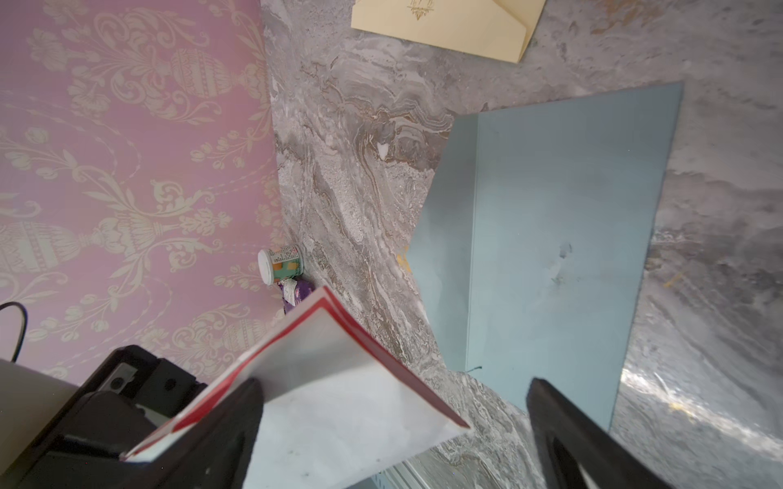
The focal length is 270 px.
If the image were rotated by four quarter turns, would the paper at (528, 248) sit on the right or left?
right
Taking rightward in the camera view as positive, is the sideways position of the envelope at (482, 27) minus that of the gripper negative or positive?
positive
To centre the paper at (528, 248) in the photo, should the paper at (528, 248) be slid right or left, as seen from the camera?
left
